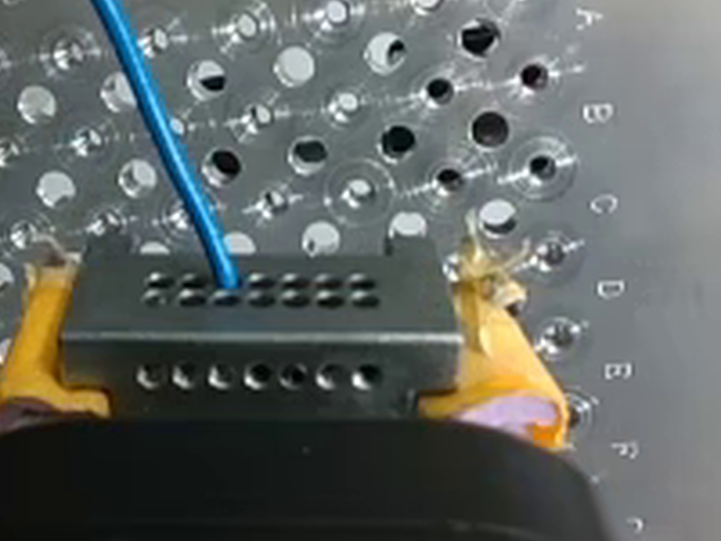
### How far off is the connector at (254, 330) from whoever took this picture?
about 11.3 centimeters

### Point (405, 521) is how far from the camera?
about 8.0 centimeters

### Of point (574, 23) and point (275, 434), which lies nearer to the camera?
point (275, 434)

